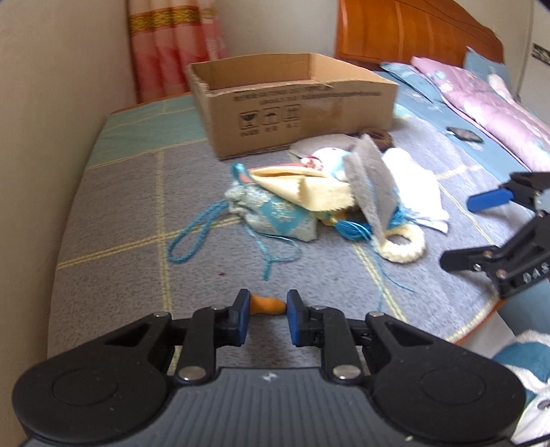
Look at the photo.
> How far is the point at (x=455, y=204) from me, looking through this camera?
roughly 9.5 inches
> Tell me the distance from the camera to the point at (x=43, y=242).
roughly 6.9 inches
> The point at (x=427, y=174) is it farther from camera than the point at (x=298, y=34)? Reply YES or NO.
NO
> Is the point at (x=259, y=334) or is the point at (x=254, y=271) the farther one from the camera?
the point at (x=254, y=271)
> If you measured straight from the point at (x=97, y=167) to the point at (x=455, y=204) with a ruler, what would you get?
roughly 17.0 inches
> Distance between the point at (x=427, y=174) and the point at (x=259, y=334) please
roughly 9.7 inches
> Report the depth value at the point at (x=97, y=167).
roughly 10.9 inches
